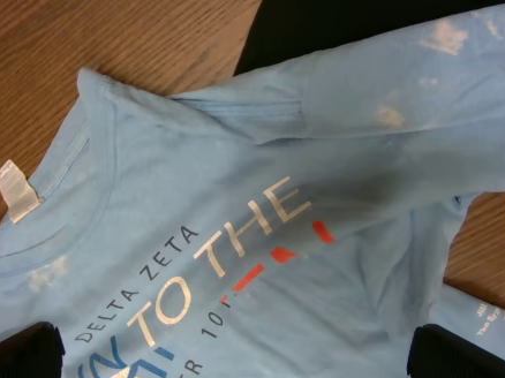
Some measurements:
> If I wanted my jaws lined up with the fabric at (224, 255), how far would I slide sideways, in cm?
left: 1.0 cm
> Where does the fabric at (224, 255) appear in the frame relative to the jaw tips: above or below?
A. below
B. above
B.
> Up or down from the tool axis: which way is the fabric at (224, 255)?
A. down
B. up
A.
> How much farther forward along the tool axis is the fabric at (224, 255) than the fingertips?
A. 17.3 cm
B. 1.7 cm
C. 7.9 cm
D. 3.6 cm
A.
